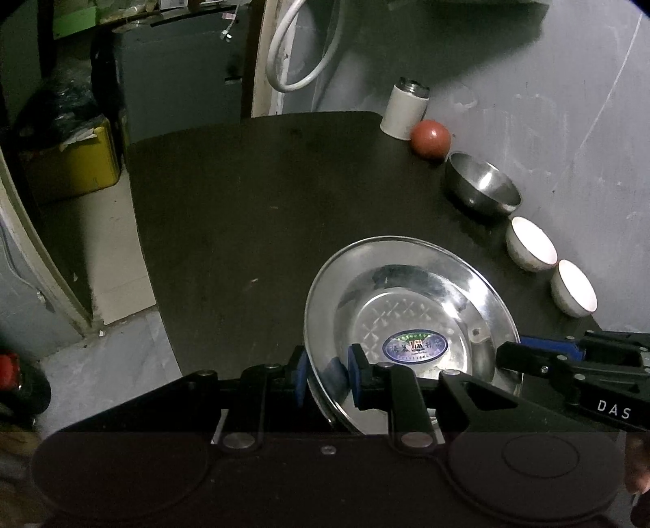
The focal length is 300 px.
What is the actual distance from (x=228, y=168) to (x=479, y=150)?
390 mm

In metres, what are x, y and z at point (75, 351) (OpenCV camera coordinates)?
(-0.931, 0.269, 0.786)

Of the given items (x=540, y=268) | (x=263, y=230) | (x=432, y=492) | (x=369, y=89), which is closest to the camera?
(x=432, y=492)

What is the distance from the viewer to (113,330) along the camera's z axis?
88.4 centimetres

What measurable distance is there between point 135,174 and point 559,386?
457mm

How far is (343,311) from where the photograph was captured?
0.18m

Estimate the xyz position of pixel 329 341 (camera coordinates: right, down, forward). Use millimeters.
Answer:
(-1, 34, 161)

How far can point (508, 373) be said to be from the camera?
17.5 cm

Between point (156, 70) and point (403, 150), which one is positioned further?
point (156, 70)

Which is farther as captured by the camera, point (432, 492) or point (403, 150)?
point (403, 150)

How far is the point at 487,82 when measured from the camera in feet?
1.17

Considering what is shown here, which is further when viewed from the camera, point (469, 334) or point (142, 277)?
point (142, 277)

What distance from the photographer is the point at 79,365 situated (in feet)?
2.51

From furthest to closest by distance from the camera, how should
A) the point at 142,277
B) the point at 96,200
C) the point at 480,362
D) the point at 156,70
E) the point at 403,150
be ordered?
the point at 96,200 > the point at 142,277 > the point at 156,70 > the point at 403,150 > the point at 480,362

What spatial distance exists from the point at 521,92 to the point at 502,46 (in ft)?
0.27

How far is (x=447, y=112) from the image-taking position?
443mm

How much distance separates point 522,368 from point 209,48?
3.586 ft

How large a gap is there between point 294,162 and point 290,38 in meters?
0.46

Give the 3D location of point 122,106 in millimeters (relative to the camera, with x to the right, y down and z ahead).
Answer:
(-711, -586, 724)

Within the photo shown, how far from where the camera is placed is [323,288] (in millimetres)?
173

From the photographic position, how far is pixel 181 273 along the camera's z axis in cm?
23.9

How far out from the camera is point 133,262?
1069 mm

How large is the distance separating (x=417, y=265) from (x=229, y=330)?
0.480ft
